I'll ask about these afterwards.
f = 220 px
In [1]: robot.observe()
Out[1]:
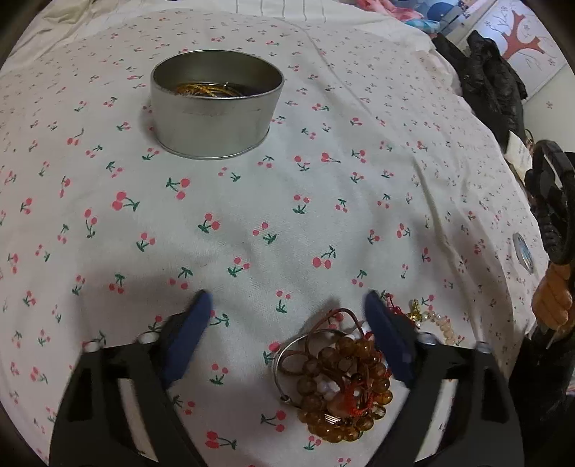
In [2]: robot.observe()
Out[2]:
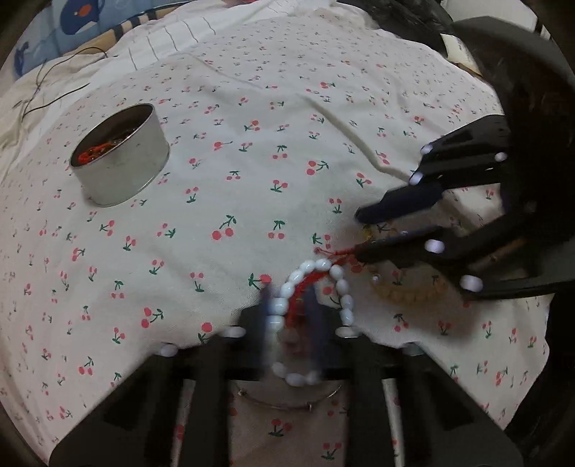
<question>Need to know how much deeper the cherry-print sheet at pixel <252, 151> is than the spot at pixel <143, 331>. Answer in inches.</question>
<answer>~2.3 inches</answer>
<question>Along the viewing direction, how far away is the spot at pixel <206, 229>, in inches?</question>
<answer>~5.4 inches</answer>
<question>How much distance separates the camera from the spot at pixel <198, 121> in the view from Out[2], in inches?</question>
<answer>~7.9 inches</answer>
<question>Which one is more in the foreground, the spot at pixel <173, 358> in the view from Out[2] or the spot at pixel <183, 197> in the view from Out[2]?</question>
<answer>the spot at pixel <173, 358> in the view from Out[2]</answer>
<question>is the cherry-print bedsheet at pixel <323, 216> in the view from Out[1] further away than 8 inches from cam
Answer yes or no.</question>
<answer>no</answer>
